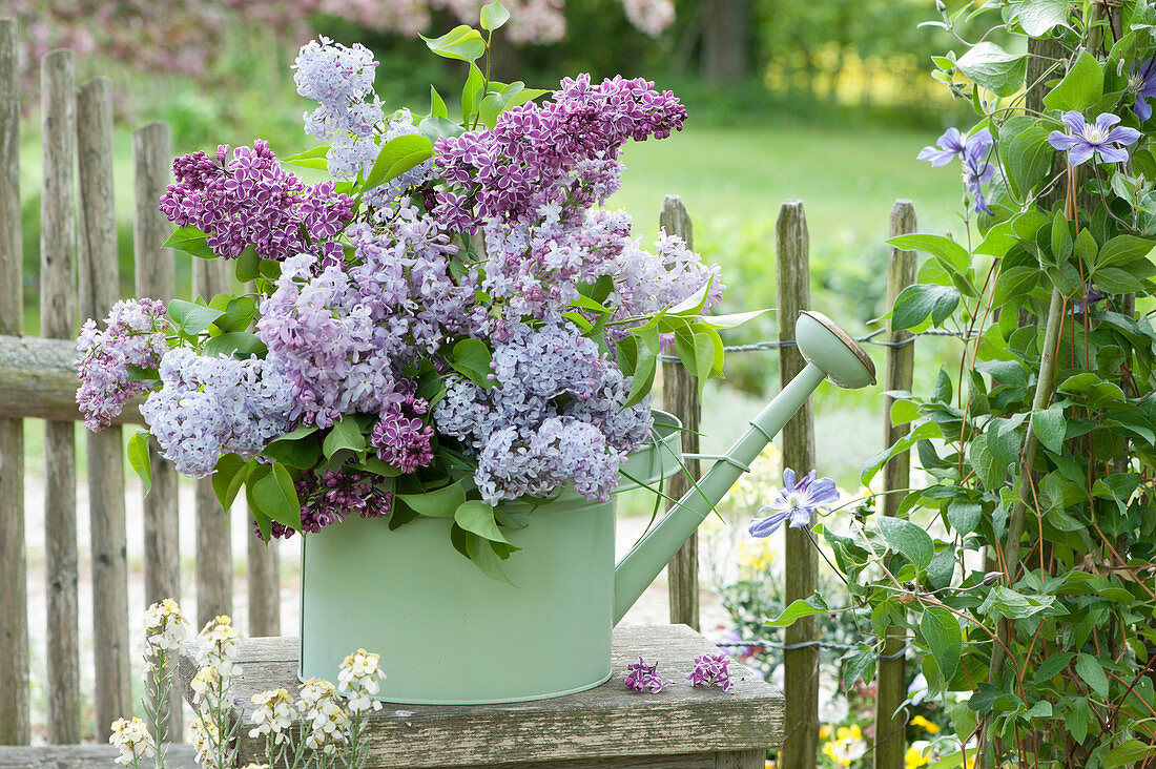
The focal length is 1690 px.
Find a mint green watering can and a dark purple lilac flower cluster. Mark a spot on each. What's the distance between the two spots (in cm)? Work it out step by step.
Mint green watering can: pixel (550, 570), depth: about 125.1 cm
Dark purple lilac flower cluster: pixel (551, 149), depth: about 117.8 cm
Offset across the image: about 30.1 cm
Depth offset = 125.1 - 117.8 = 7.3 cm
Distance = sqrt(offset across the image^2 + depth offset^2) = sqrt(30.1^2 + 7.3^2) = 31.0 cm
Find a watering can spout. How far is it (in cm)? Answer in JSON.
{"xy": [743, 452], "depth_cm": 134.4}
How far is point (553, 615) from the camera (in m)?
1.258
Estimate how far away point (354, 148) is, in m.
1.225
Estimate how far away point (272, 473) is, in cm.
118.1
